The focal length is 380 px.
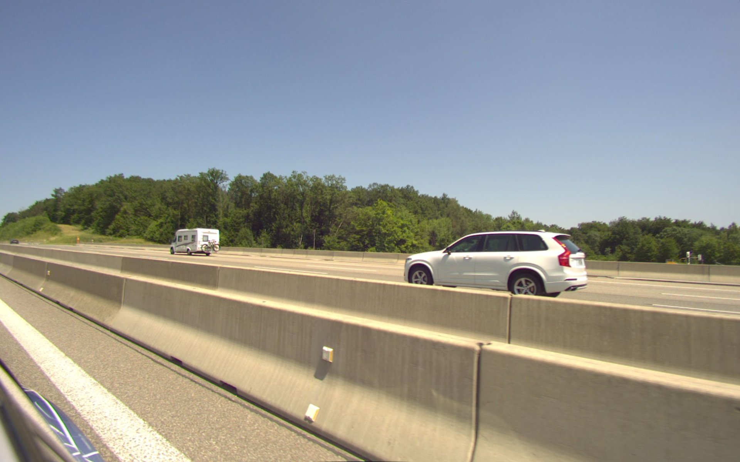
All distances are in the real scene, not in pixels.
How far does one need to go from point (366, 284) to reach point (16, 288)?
1026 cm

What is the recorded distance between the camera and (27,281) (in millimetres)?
10965

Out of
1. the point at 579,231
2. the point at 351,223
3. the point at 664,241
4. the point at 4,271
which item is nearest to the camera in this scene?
the point at 664,241

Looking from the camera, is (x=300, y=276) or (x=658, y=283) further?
(x=300, y=276)

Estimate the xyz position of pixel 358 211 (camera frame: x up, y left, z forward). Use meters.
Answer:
(3.72, 1.20, 79.04)

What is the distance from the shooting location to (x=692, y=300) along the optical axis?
7.20 metres

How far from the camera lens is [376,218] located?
7500cm

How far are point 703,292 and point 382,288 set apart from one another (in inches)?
294

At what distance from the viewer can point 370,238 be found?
77.1 metres

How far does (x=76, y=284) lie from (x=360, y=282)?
8.41m

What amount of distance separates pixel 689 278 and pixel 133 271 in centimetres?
1319

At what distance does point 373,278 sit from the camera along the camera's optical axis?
1567 centimetres

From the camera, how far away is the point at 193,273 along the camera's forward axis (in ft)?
27.9

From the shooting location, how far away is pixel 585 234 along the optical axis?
8526 mm

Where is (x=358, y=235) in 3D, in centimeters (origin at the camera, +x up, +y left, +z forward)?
(-122, 115, 7959)

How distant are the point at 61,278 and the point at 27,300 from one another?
109cm

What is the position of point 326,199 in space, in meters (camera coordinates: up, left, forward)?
(6.12, 7.84, 79.72)

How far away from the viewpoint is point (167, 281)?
9333 mm

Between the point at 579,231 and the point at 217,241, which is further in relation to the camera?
the point at 217,241

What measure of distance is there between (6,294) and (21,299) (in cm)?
150

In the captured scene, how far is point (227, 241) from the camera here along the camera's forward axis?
119 ft

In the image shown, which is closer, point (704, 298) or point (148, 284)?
point (704, 298)

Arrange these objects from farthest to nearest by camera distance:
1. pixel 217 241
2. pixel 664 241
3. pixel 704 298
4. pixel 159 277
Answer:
pixel 217 241 > pixel 159 277 > pixel 664 241 > pixel 704 298
